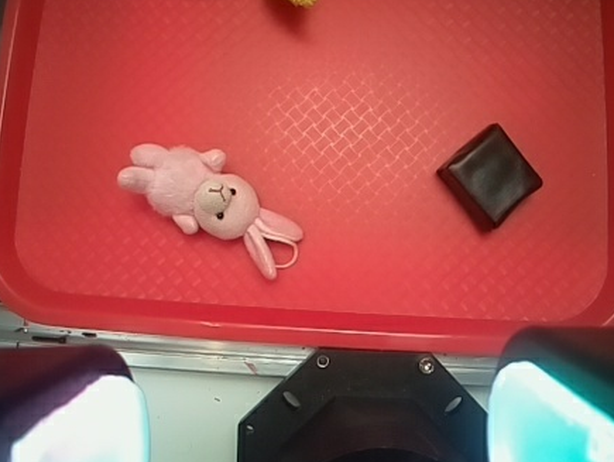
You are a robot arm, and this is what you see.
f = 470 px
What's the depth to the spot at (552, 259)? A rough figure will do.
It's about 29 cm away.

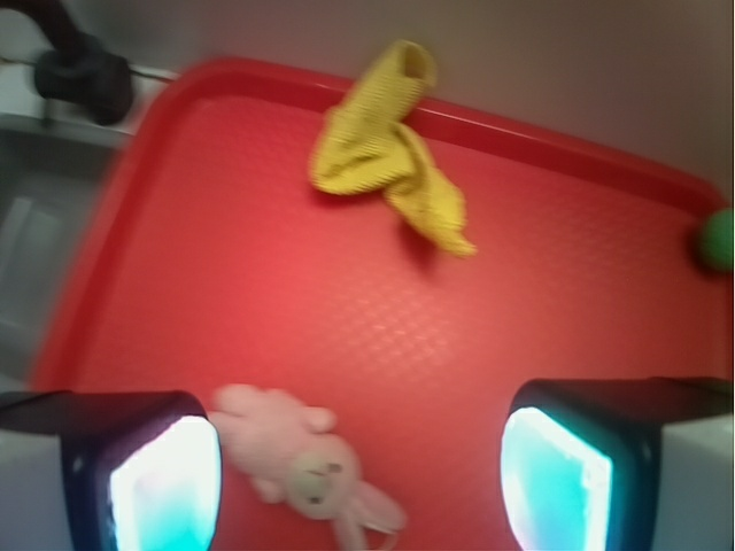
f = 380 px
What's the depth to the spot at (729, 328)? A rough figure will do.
It's about 22 cm away.

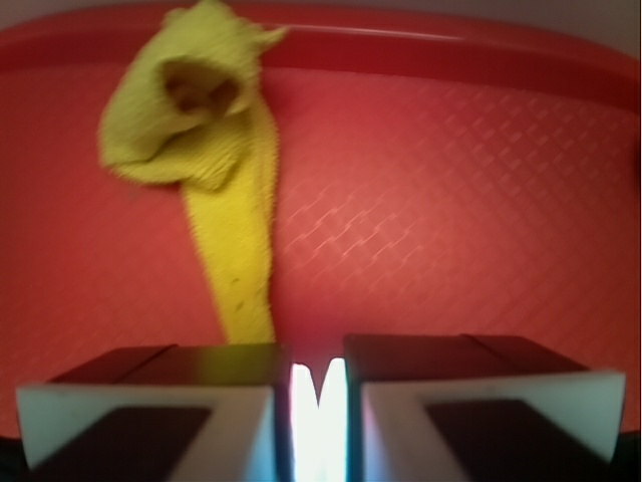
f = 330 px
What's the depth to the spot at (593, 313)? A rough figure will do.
It's about 13 cm away.

